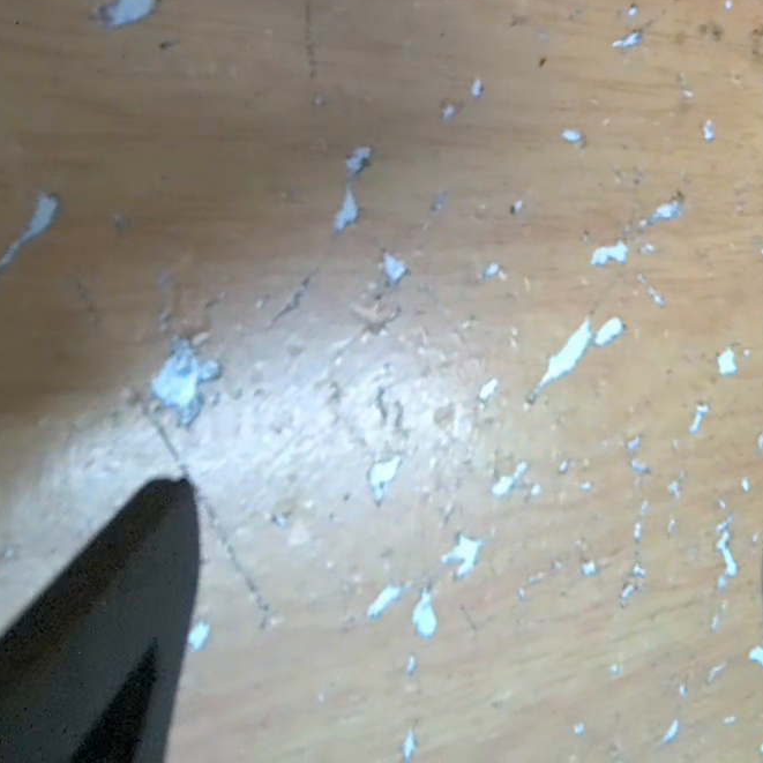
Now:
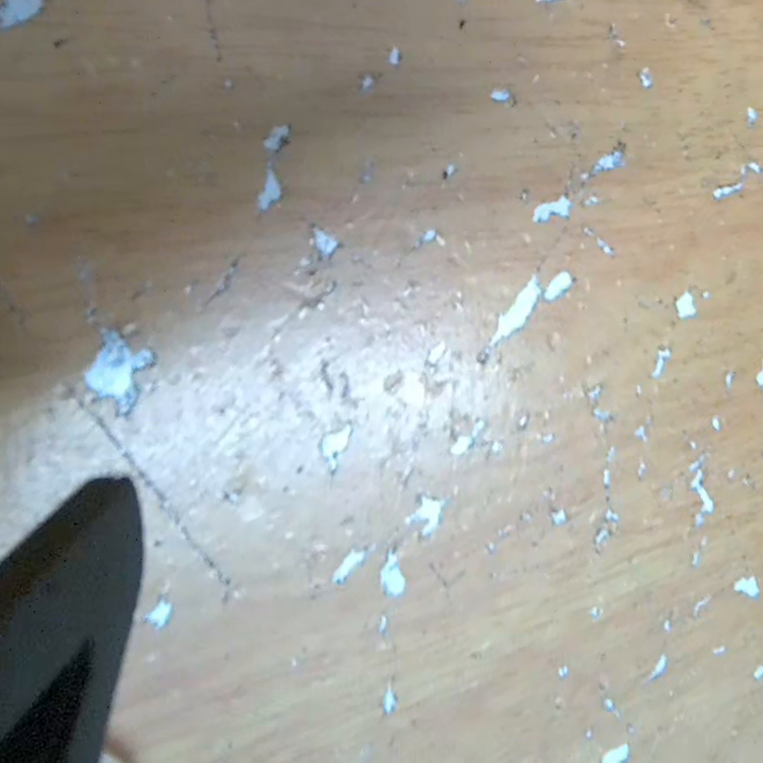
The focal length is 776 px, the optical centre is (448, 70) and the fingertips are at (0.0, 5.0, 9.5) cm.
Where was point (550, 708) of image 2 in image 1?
out of view
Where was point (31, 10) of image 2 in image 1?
[142, 11]
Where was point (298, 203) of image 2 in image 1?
[372, 226]
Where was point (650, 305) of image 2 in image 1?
[693, 358]
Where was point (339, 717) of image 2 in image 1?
[360, 758]
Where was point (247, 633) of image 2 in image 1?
[279, 662]
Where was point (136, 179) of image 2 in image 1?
[222, 188]
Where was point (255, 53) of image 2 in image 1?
[347, 73]
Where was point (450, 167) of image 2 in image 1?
[518, 203]
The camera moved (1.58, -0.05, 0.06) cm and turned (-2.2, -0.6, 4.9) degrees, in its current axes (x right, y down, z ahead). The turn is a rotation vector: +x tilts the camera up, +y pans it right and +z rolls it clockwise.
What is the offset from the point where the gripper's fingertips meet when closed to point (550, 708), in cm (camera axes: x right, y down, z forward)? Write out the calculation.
Match in image 1: out of view, so can't triangulate
Estimated depth ≈ 17.4 cm
Right of the camera ≈ 2.3 cm
Down from the camera ≈ 13.4 cm
From the fingertips = (right, down, depth) − fingertips = (2.3, 13.4, 17.4) − (0.0, 5.0, 9.5) = (2.3, 8.4, 7.9) cm
If I closed now, would that point be between the fingertips? no
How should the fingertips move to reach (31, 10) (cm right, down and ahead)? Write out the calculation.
Match in image 1: (142, 11)
Lens distortion: small
With the camera's turn undone = (142, 11) rotated by (2.2, 0.6, -4.9) degrees = (145, 7)
Parallax in x = 145 − 31 = 114 px
Pixels from centre = 145 − 448 = -303 px
Depth = (focal length × move right − pixels from centre × move ahead) / parallax = (776 × 1.58 − (-303) × 0.06) / 114 = (1226.08 − (-18.18)) / 114 = 1244.26 / 114 = 10.9 cm
Right of the camera = (x − centre x) × depth / focal length = (31 − 448) × 10.9 / 776 = -5.9 cm
Down from the camera = (y − centre y) × depth / focal length = (10 − 70) × 10.9 / 776 = -0.8 cm
From the fingertips = (right, down, depth) − fingertips = (-5.9, -0.8, 10.9) − (0.0, 5.0, 9.5) = (-5.9, -5.8, 1.4) cm
If I closed now, would that point be between the fingertips? no
